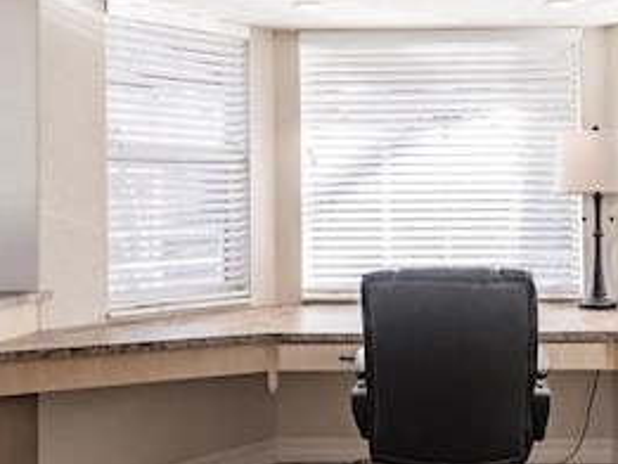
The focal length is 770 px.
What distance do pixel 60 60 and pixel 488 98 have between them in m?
1.81

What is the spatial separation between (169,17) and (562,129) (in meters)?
1.79

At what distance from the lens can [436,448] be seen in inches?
90.6

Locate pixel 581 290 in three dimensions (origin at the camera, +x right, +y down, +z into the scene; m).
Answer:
(1.26, 0.27, 3.41)

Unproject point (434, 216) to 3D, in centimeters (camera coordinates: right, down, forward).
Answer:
(59, -7, 355)

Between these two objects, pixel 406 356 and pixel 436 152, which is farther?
pixel 436 152

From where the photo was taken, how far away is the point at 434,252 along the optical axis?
3.57 m

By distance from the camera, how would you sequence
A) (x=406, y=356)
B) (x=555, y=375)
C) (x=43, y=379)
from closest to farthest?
(x=406, y=356) < (x=43, y=379) < (x=555, y=375)

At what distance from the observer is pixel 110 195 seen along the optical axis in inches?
130

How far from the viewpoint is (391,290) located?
227 centimetres

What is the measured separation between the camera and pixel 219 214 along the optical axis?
3.58m

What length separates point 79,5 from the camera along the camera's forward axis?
3218mm

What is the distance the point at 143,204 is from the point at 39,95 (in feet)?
1.91

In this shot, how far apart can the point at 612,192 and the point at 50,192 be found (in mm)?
2263

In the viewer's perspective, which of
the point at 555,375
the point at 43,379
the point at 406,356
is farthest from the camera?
the point at 555,375

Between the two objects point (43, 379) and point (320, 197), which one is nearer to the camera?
point (43, 379)

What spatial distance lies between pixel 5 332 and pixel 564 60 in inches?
100

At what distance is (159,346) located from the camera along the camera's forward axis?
2792mm

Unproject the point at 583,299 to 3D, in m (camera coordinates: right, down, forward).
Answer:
(1.20, 0.30, 3.23)

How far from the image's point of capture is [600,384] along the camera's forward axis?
3418mm

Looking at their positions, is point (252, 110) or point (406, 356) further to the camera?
point (252, 110)

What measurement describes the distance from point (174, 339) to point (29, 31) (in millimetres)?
1314

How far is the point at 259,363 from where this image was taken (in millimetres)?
2870
